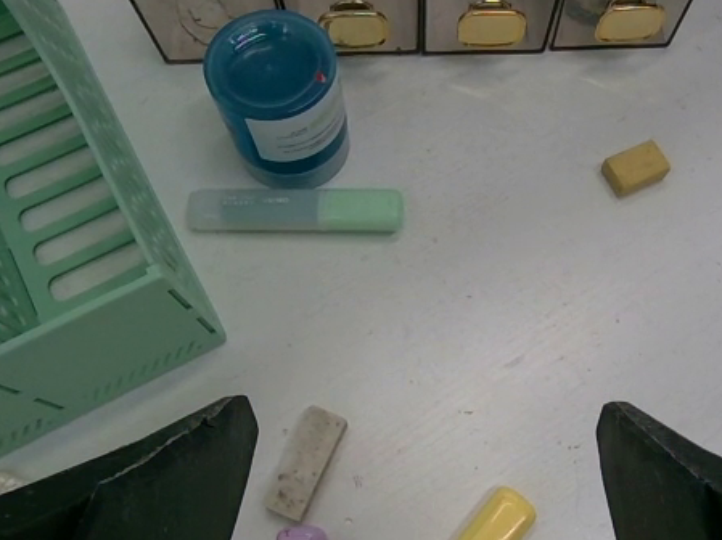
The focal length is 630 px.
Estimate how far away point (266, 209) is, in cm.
34.3
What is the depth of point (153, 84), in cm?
37.9
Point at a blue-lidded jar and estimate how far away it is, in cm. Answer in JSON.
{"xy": [270, 63], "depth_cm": 30.0}
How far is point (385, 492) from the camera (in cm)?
31.5
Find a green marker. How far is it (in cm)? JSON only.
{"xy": [213, 209], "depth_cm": 34.6}
